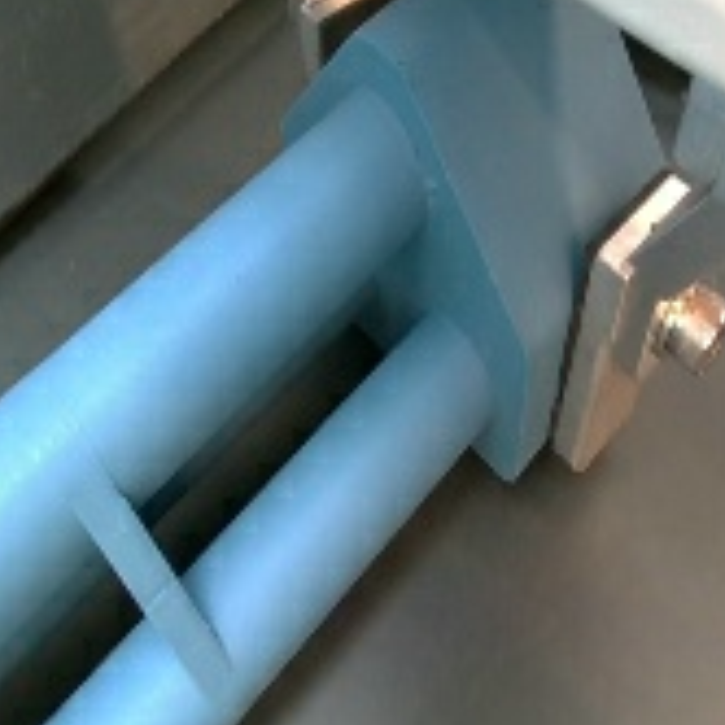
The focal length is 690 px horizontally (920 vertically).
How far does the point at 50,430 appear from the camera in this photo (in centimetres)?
9.5

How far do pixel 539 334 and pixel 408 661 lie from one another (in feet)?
0.166

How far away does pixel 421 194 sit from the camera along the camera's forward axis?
120mm

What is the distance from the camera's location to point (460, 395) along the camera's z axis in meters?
0.126

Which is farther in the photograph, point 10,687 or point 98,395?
point 10,687

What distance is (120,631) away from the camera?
0.423 ft

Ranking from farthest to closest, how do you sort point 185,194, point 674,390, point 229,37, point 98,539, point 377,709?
point 229,37
point 185,194
point 674,390
point 377,709
point 98,539

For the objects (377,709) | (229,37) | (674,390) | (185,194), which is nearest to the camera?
(377,709)

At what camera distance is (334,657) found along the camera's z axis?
0.406 ft

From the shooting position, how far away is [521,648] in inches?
4.82

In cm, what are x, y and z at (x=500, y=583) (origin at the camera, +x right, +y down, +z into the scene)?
(2.7, 3.2, 12.9)

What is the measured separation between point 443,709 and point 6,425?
3.04 inches

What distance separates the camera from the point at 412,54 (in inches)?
4.52

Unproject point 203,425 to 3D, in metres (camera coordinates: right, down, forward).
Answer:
(-0.024, 0.007, 0.105)

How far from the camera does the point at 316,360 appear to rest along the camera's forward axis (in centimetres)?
15.6

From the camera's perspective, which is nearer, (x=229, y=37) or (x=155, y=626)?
(x=155, y=626)

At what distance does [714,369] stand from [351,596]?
3.58 inches

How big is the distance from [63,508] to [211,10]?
142 mm

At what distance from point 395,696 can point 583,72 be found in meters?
0.093

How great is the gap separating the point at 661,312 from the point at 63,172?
14.9 centimetres

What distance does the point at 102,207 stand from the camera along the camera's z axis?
184 millimetres

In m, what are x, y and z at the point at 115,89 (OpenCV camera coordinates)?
(-0.064, -0.053, 0.188)
